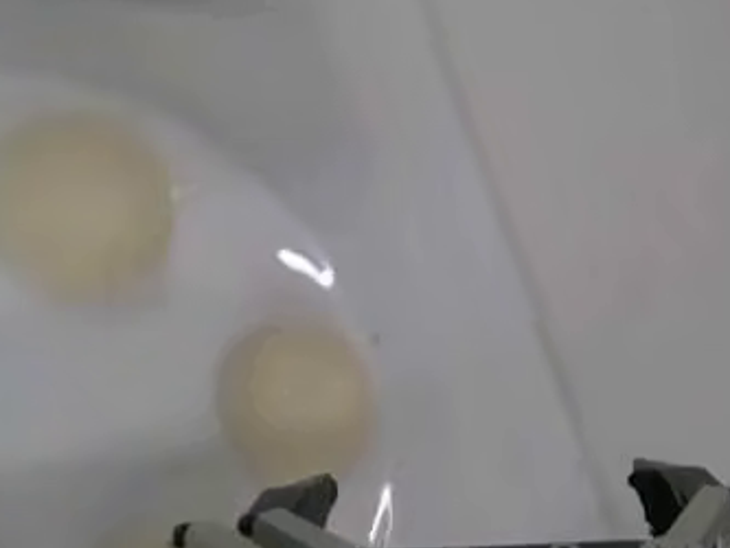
The camera sees the point at x=654, y=343 at a depth of 554 mm.
The camera sees the point at x=224, y=360 at a depth of 390 mm.
The distance between the camera and the point at x=347, y=347 comes out to 463 mm.
